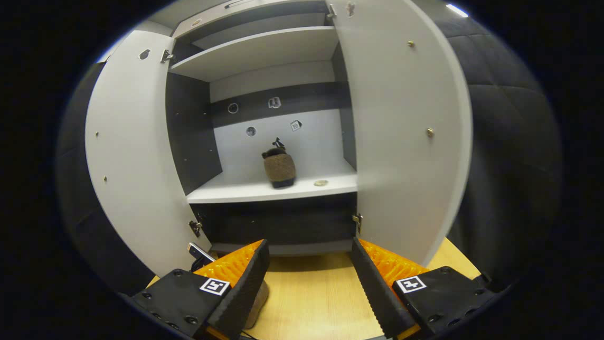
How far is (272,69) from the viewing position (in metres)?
0.520

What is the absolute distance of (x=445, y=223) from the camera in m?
0.103

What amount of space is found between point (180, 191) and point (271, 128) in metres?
0.393

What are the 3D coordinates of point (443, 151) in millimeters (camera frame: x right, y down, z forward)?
(116, -18, 102)

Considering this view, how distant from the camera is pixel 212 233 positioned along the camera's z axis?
473 millimetres

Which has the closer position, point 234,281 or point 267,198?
point 234,281

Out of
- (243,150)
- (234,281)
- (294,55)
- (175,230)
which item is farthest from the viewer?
(243,150)

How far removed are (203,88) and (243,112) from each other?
0.694 ft

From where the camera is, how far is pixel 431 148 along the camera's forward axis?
117 mm

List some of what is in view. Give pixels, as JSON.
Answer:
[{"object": "floor slipper", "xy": [258, 307]}, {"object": "dark padded wall", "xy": [503, 153]}]

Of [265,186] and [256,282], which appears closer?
[256,282]

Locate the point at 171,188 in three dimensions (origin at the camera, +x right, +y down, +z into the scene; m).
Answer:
(-0.340, 0.053, 0.339)

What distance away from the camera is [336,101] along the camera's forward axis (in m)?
0.554

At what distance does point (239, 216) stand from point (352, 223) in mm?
433

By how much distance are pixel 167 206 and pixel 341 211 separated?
1.821 feet

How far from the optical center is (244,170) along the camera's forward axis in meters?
0.632

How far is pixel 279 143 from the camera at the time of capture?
603 millimetres

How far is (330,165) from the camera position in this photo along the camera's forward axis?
54.2cm
